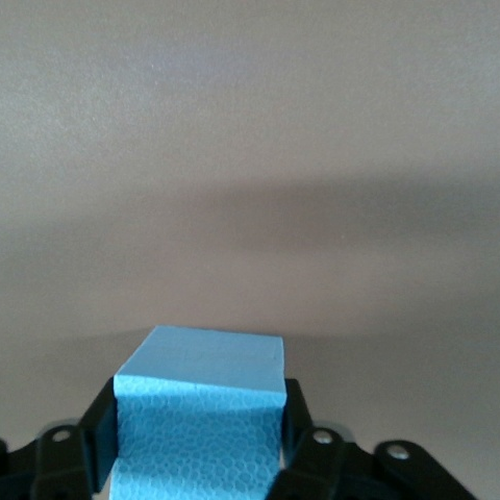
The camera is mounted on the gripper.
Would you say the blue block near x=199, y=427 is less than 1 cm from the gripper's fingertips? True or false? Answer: False.
